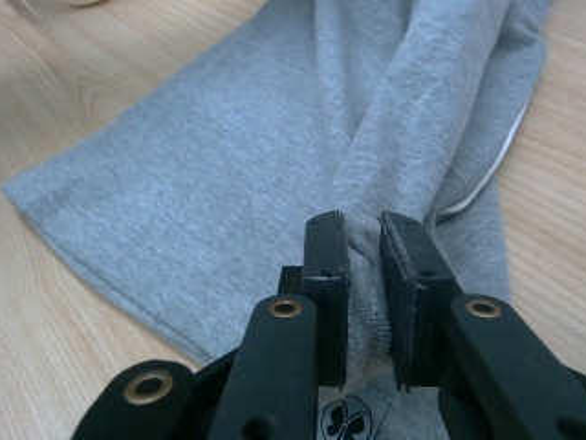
Distance of the spot at pixel x=464, y=402 from the lens? (Unit: cm)
About 6.1 centimetres.

Is the spot at pixel x=79, y=132 set back farther from the camera than the spot at pixel x=28, y=255?
Yes.

How far is the spot at pixel x=79, y=132 from the spot at pixel x=464, y=402? (Unit: cm)
About 25.9 centimetres.

Please estimate how far the spot at pixel x=28, y=255 lies from the spot at pixel x=209, y=57. (Unit: cm)
About 16.1 centimetres.

The spot at pixel x=209, y=57 or the spot at pixel x=497, y=187: which one is nearer the camera?
The spot at pixel x=497, y=187.

Work out how far the spot at pixel x=118, y=99 is from the camera's viewpoint. (Unit: cm)
About 26.5 centimetres.

distance camera the spot at pixel x=343, y=413
(Unit: cm)
About 11.0 centimetres.

How distant is the spot at pixel x=118, y=99 from the spot at pixel x=343, y=413? (Unit: cm)
About 23.9 centimetres.

